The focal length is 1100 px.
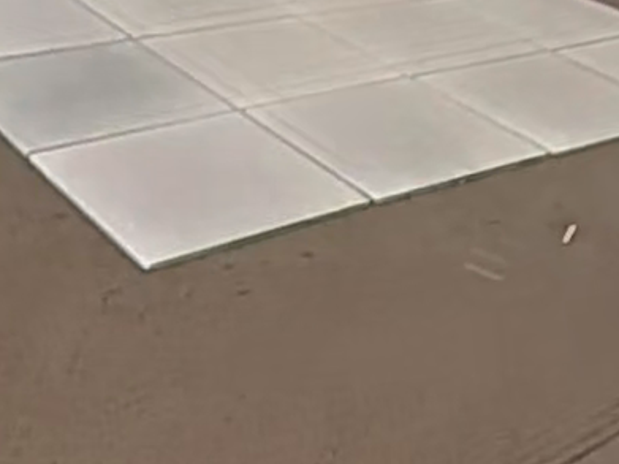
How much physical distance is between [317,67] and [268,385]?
813mm

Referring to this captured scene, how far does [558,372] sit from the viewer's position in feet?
3.474

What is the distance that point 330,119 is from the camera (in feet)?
5.085

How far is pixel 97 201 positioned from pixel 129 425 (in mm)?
421

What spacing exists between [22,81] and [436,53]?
658 mm

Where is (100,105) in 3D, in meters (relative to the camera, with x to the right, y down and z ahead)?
(-0.288, -0.175, 1.532)

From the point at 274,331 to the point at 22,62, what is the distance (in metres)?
0.787

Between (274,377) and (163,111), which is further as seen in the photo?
(163,111)

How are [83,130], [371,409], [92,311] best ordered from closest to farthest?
[371,409]
[92,311]
[83,130]

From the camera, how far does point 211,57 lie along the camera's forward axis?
1695mm

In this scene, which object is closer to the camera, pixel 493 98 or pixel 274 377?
pixel 274 377

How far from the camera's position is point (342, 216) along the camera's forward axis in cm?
130.2

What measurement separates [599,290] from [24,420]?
612 millimetres

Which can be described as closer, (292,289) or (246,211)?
(292,289)

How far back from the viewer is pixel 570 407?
1.014 m

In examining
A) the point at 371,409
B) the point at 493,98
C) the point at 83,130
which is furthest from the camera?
the point at 493,98

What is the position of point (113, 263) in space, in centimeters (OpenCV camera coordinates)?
(-20.9, 3.4, 118.5)

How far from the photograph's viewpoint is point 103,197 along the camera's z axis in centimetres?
131.6

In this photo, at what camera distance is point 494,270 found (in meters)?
1.196

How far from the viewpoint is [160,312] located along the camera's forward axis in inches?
43.33

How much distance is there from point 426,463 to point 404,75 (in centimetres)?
90.3

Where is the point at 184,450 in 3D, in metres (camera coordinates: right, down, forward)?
(-0.103, 0.181, 0.919)

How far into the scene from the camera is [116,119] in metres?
1.500
